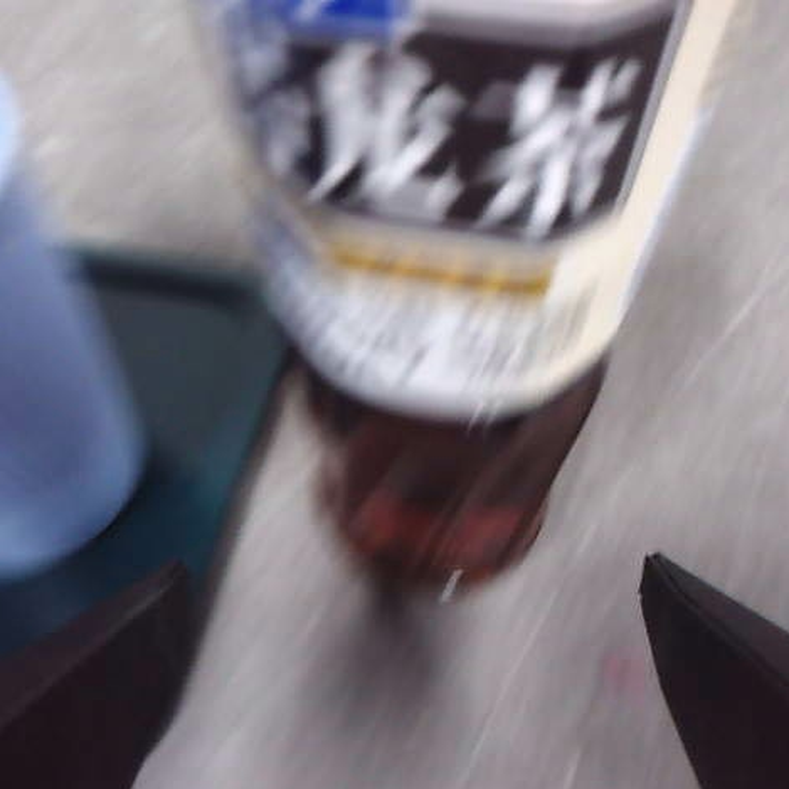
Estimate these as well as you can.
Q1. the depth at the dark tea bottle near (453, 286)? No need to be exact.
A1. 9 cm

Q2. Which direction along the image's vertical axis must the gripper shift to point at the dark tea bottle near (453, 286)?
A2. up

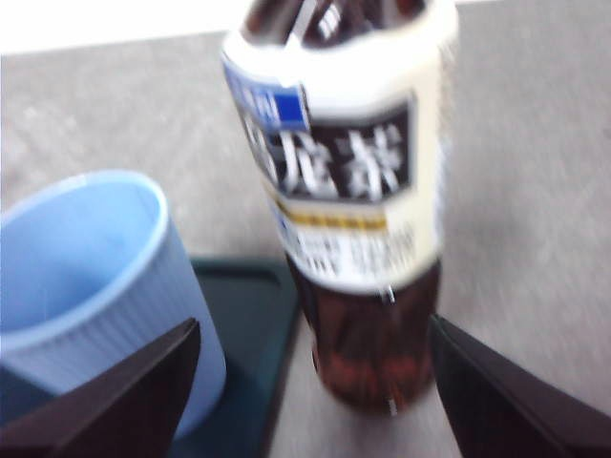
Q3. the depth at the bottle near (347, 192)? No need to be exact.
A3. 10 cm

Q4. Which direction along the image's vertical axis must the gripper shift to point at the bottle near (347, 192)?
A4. up

